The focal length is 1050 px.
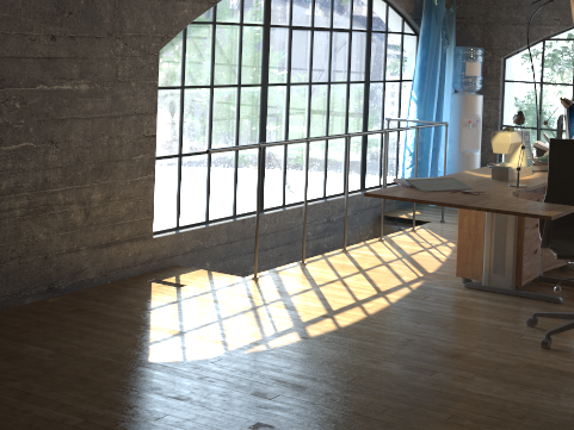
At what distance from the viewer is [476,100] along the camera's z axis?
9.68 metres

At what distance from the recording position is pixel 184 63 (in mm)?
6757

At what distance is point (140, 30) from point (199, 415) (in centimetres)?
281

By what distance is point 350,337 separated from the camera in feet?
17.7

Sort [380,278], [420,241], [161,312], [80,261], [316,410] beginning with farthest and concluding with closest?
[420,241] → [380,278] → [80,261] → [161,312] → [316,410]

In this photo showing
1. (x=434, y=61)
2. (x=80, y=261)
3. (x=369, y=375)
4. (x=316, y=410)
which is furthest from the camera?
(x=434, y=61)

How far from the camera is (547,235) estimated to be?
17.5ft

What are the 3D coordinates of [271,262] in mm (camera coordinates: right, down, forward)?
(-112, 341, 7820)

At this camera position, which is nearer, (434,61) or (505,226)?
(505,226)

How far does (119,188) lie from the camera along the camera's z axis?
20.7ft

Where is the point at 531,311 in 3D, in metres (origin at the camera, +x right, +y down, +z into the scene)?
(1.38, 0.54, 6.04)

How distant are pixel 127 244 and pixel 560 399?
114 inches

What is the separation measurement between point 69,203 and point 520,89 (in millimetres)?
21730

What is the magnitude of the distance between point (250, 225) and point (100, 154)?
166 centimetres

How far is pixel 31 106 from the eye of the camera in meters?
5.64

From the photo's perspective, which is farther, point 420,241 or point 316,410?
point 420,241

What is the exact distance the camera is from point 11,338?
518cm

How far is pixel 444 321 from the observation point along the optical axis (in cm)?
577

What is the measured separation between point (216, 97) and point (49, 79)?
2658cm

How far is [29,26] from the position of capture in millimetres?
5540

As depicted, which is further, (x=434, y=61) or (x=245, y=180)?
(x=245, y=180)

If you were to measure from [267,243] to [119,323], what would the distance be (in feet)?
7.79

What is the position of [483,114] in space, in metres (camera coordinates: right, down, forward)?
(1.87, -0.95, 9.94)
